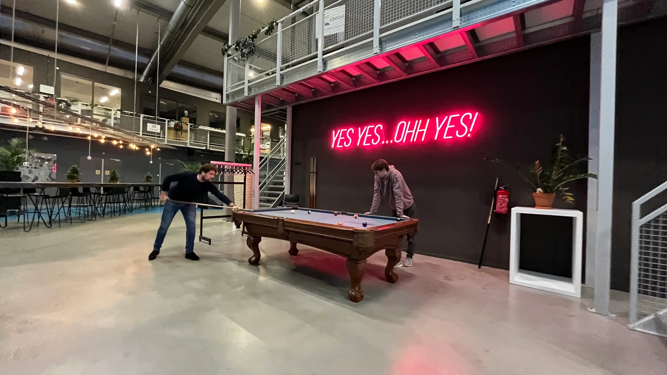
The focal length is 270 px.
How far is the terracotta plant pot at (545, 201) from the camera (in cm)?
371.5
